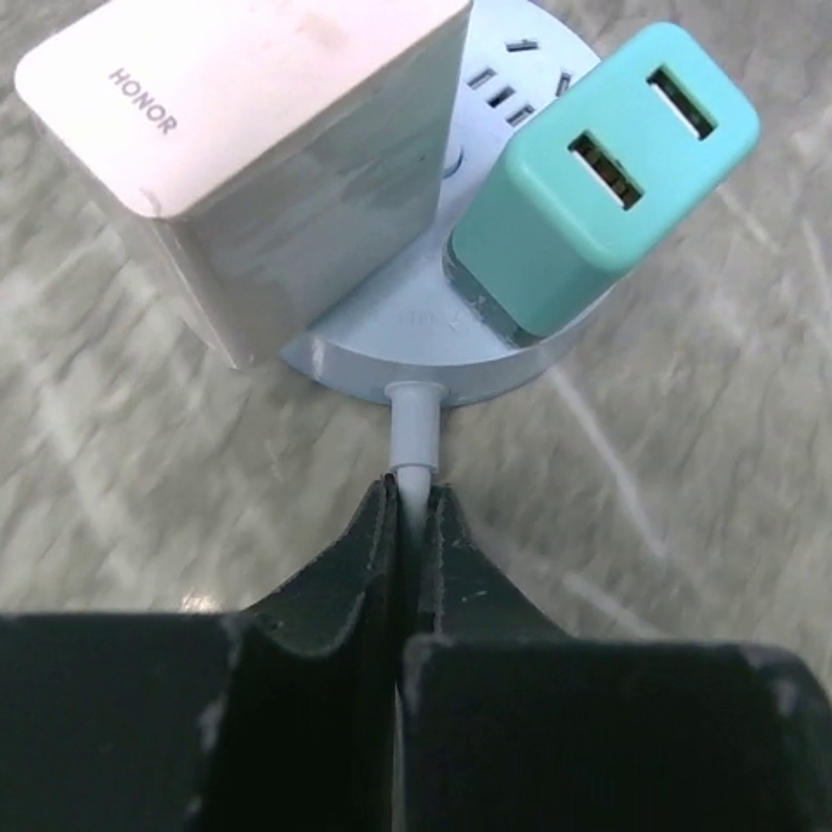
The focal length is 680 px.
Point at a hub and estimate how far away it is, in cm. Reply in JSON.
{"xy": [415, 337], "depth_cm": 14.1}
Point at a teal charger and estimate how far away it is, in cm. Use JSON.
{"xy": [598, 175], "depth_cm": 10.2}
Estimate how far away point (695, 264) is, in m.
0.183
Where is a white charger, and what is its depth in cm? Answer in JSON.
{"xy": [241, 158], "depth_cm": 8.0}
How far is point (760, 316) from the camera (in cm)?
18.2
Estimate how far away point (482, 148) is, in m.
0.149
